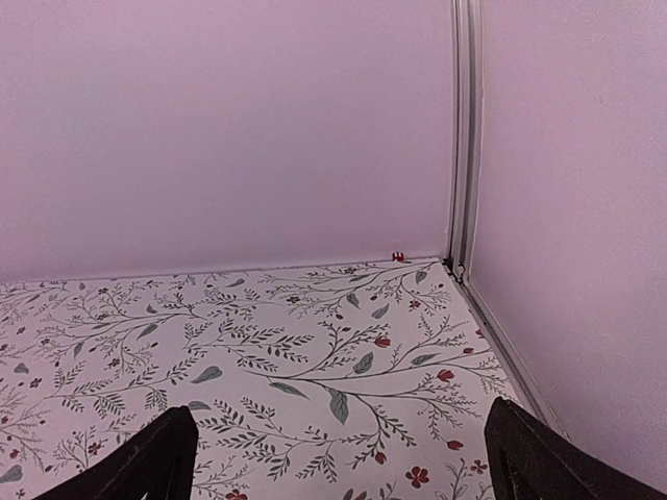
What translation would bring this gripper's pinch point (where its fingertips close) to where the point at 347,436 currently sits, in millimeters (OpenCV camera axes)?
(8, 92, 153)

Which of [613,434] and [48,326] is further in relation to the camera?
[48,326]

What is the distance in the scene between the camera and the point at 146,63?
38.2 centimetres

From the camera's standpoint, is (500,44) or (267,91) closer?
(500,44)

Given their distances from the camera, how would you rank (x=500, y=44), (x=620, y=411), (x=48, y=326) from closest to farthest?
1. (x=620, y=411)
2. (x=500, y=44)
3. (x=48, y=326)

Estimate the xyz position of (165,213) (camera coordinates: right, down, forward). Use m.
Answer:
(-0.247, -0.051, 0.475)

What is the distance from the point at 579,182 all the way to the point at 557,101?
0.253ft

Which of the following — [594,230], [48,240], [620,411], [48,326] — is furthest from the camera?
[48,240]

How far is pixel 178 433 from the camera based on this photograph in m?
0.084

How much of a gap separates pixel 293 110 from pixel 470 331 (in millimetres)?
336

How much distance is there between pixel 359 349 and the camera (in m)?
0.336

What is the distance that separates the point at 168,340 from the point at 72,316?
0.183 m

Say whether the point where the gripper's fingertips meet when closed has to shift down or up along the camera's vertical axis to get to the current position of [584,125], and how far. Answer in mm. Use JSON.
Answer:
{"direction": "up", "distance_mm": 149}

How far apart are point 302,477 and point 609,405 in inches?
9.23

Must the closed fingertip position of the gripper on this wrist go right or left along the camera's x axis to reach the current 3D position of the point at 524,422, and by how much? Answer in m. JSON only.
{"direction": "right", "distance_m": 0.047}

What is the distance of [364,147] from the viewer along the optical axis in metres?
0.454

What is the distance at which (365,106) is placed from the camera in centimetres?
43.2

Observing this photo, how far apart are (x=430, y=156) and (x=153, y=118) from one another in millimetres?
383

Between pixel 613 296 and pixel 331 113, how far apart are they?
1.223 ft

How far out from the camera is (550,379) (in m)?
0.277

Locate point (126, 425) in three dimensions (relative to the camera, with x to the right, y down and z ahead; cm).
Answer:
(-18.3, 15.5, 24.8)

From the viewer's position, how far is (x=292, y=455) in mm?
231

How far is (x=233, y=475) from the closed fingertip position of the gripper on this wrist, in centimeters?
18.2

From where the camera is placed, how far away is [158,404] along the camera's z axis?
0.273m

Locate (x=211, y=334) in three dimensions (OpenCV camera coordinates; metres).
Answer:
(-0.135, 0.094, 0.363)

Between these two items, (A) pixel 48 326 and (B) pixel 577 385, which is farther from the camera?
(A) pixel 48 326

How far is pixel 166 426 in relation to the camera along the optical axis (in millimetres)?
78
